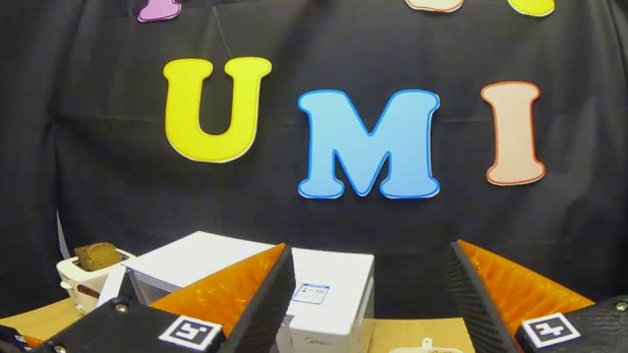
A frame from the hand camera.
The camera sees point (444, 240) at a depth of 86.1 cm.
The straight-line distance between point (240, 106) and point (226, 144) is 12.8 cm.
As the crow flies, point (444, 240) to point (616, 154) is 56.9 cm.
